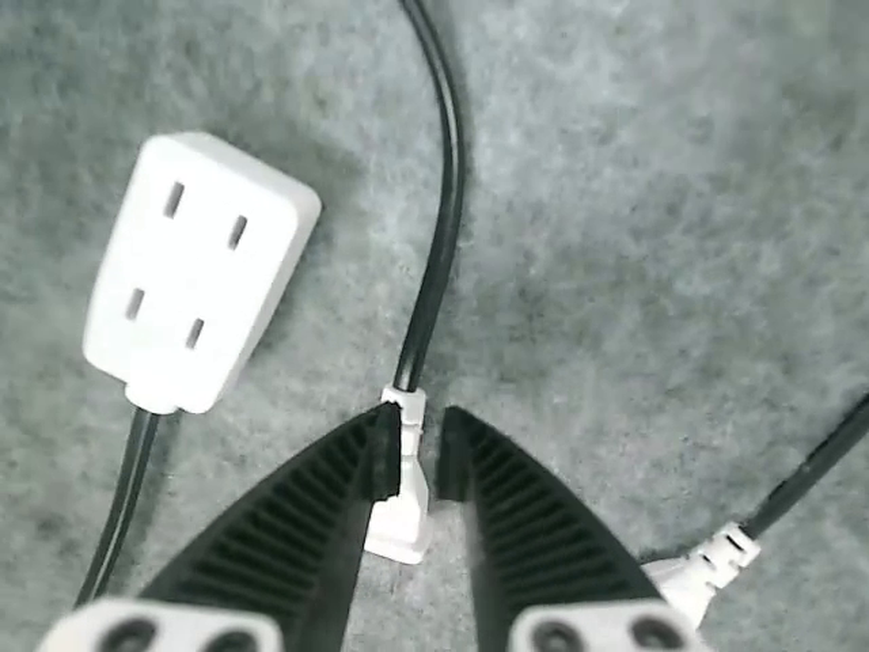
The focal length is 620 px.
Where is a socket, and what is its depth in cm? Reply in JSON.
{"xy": [192, 270], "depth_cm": 12.3}
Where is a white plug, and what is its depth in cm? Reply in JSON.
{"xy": [398, 527], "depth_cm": 15.1}
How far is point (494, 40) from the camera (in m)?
0.125
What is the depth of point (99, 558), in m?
0.160
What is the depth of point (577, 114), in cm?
12.9
